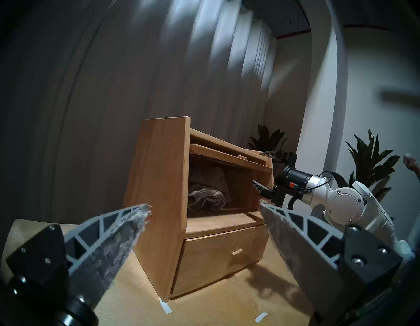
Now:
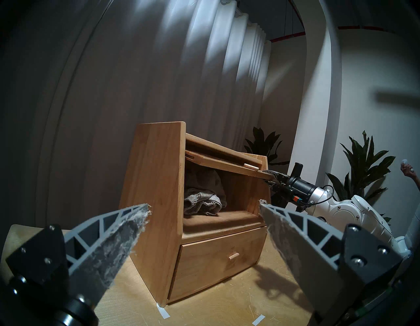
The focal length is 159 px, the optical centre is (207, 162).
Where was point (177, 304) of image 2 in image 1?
[179, 299]
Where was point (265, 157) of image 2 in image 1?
[269, 154]
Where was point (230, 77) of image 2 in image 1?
[235, 75]
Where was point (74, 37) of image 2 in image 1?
[79, 34]
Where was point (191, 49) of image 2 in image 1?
[196, 46]
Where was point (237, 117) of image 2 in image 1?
[242, 115]
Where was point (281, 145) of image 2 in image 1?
[286, 142]
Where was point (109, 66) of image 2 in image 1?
[113, 63]
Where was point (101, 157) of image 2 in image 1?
[105, 153]
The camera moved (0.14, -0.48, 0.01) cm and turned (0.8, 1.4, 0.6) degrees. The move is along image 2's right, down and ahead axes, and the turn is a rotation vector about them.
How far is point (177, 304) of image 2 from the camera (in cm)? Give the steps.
In image 1: (179, 299)
Lens distortion: too large to triangulate
Depth ~ 30.5 cm
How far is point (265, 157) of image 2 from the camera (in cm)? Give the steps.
In image 1: (269, 154)
Lens distortion: small
Corrected for the turn = (269, 154) rotated by (-0.8, -1.4, -0.6) degrees = (264, 156)
Disparity in x = 264 - 265 = -1 px, too small to triangulate
Depth ~ 60.1 cm
